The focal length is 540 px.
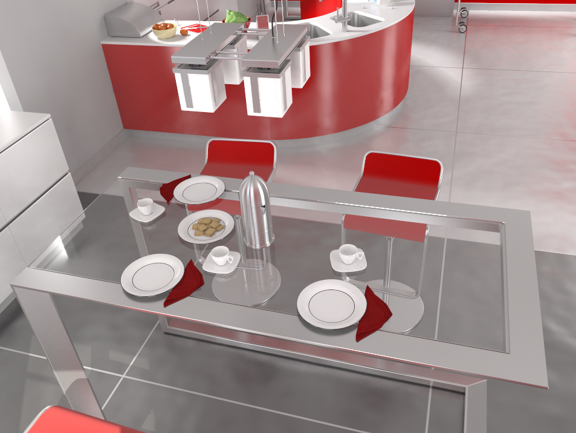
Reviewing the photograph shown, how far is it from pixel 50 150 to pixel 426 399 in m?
2.60

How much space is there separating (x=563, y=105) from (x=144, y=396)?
14.4 ft

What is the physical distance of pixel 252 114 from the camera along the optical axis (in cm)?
145

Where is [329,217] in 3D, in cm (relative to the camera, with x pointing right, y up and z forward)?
(16, 0, 203)

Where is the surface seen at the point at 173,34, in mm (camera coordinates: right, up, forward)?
(-926, 1468, 4342)

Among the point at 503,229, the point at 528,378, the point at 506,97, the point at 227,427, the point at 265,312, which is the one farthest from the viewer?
the point at 506,97

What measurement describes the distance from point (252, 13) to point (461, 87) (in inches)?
137

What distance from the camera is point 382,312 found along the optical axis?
1619 mm

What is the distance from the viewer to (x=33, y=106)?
3771mm

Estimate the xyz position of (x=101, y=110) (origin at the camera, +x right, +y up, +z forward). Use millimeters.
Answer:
(-1579, 894, 4516)

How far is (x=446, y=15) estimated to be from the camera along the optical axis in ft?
23.7

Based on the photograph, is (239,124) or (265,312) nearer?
(265,312)

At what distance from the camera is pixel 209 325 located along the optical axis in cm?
297

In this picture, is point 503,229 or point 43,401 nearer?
point 503,229

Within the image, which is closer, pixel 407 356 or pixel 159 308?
pixel 407 356

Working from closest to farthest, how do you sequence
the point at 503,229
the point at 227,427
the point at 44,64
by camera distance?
the point at 503,229 < the point at 227,427 < the point at 44,64

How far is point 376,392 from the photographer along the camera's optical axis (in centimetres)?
256

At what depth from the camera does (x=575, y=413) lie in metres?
2.42

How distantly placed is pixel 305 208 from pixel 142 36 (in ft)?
9.93

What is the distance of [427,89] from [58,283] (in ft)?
14.5

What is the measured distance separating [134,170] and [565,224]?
108 inches

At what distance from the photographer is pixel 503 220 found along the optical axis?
1.95 m

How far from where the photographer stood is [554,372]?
2597mm
